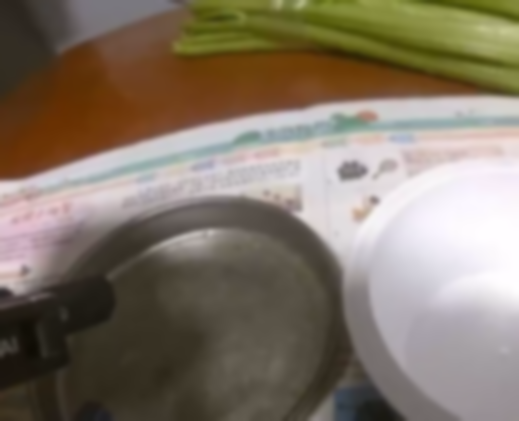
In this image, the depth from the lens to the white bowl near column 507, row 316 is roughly 5.8 in.
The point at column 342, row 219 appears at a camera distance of 8.1 in.
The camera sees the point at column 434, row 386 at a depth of 5.3 in.
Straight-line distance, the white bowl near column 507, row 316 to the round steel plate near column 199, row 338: 5.1 in.
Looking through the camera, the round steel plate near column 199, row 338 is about 6.9 in away.
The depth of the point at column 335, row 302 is 6.5 in.
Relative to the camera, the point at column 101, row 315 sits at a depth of 6.2 in.
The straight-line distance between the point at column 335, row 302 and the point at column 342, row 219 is 2.1 in.
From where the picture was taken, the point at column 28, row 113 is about 18.3 in away.
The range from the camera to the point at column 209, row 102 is 13.1 in.
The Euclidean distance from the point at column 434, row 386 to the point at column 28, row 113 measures 20.2 in.
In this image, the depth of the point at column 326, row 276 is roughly 6.8 in.
